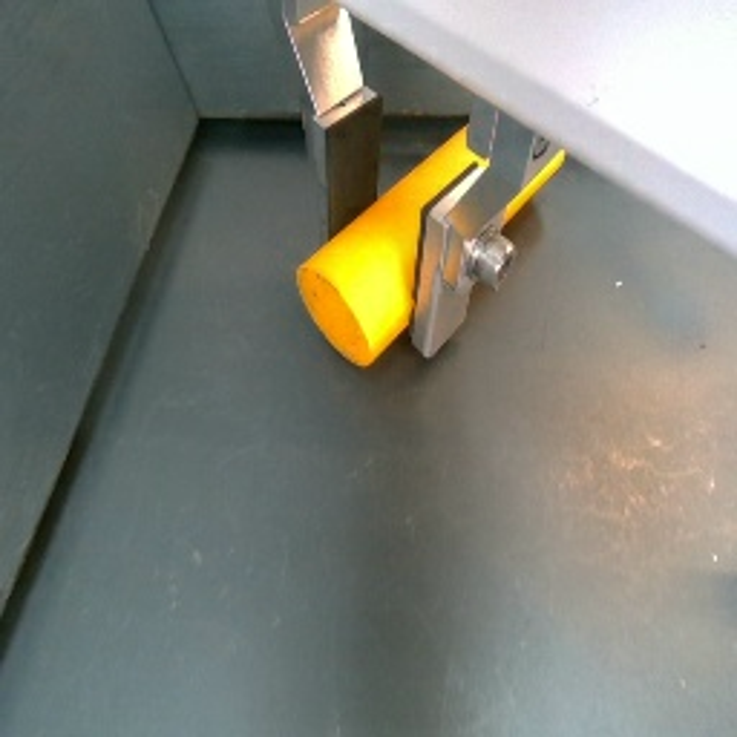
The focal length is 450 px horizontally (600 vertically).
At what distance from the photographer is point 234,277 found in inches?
6.65

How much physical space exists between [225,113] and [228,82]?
0.010 meters

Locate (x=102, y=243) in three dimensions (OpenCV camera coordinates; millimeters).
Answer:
(-88, -33, 153)

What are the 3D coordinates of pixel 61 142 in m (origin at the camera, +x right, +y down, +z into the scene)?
(-0.101, -0.058, 0.151)

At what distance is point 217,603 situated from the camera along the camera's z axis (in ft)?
0.385

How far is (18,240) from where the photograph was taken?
0.134 meters

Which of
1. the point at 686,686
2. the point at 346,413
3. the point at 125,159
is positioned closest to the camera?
the point at 686,686

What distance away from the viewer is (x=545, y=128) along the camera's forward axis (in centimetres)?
6.9

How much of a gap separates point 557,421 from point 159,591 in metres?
0.118

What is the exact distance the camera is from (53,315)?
0.448ft

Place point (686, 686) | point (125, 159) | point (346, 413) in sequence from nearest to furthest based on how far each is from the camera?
point (686, 686)
point (346, 413)
point (125, 159)

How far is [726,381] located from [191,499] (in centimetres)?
16.5

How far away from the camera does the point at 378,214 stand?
149 millimetres

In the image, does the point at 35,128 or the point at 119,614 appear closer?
the point at 119,614

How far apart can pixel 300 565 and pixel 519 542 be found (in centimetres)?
5.9

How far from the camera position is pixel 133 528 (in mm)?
127

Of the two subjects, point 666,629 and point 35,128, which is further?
point 35,128

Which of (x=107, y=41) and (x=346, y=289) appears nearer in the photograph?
(x=346, y=289)

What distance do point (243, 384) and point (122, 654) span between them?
0.213ft

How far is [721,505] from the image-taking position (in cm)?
12.1

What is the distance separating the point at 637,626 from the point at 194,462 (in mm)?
124

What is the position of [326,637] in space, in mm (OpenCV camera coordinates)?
(-8, 50, 112)

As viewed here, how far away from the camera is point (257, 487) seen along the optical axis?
131 millimetres
